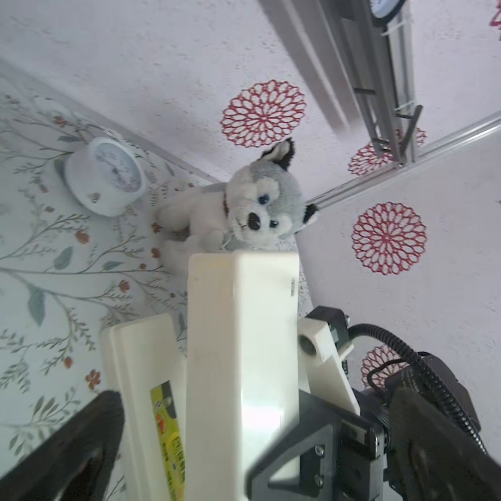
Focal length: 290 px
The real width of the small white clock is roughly 95 mm.
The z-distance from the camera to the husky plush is 382 mm.
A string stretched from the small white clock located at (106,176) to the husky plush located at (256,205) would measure 185 mm.
